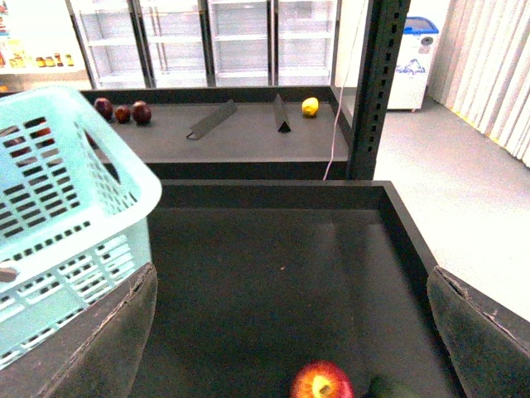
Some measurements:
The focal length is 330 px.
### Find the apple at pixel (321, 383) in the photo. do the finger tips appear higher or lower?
higher

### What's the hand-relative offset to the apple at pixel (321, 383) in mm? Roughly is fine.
right by 61 mm, down by 322 mm, forward by 161 mm

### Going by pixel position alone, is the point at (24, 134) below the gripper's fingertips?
no

